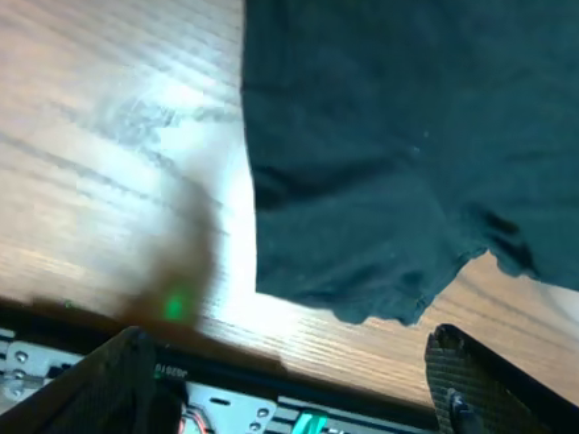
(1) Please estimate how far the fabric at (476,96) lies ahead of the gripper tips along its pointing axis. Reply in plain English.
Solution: To be level with the fabric at (476,96), the gripper must still advance 16.7 centimetres.
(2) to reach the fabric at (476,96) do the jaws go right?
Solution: yes
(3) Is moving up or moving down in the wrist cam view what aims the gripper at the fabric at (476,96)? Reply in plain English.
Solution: Seen from the hand camera, aiming at the fabric at (476,96) calls for a shift up.
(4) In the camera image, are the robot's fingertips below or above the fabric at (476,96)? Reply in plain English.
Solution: The robot's fingertips appear below the fabric at (476,96) in the camera image.
